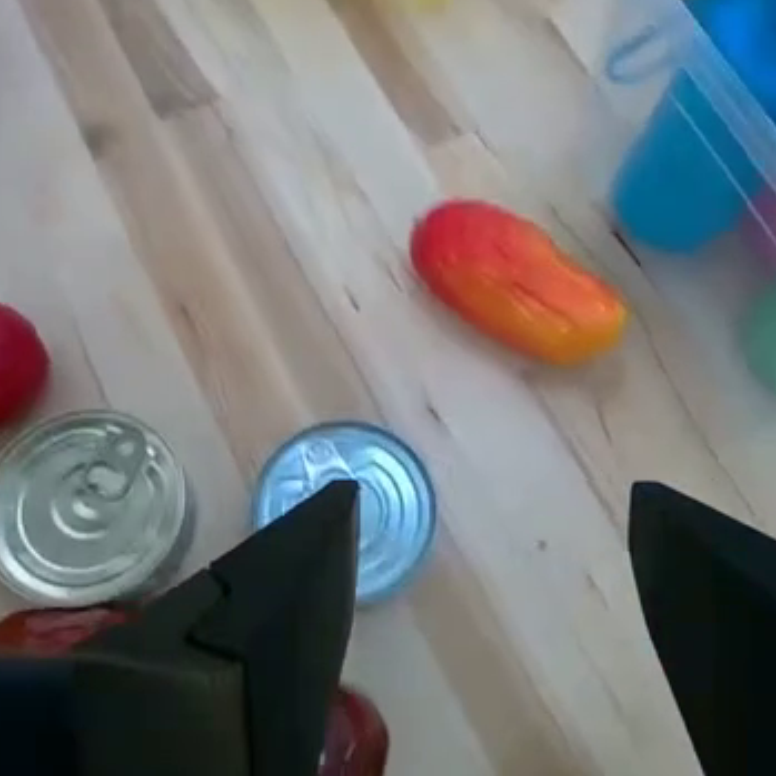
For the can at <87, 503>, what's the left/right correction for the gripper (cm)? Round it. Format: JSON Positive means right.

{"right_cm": -16}

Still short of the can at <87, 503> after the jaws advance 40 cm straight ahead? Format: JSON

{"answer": false}

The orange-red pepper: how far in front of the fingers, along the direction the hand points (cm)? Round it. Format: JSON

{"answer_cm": 26}

